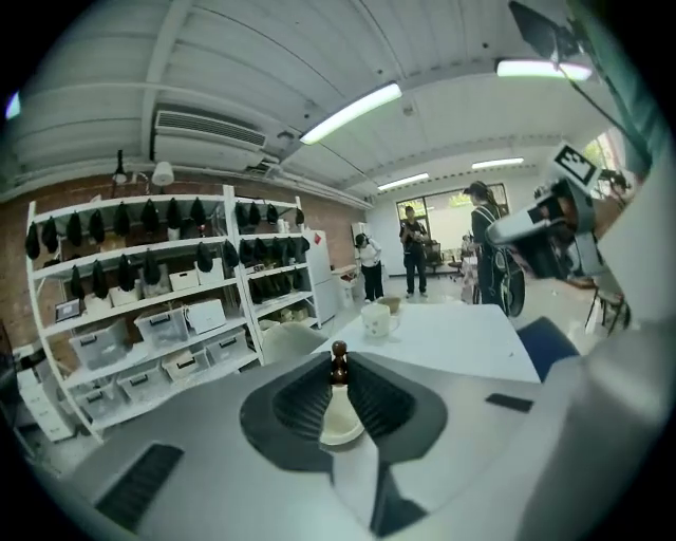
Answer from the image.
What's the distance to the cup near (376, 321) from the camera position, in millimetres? About 526mm.
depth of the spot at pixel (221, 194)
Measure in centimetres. About 203.6cm.
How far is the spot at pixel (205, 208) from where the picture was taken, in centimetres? About 151.8cm.
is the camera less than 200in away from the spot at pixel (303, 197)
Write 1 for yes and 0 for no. 1
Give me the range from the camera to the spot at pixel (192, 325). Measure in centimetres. About 117.5cm.
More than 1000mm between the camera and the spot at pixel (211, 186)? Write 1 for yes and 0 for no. 1
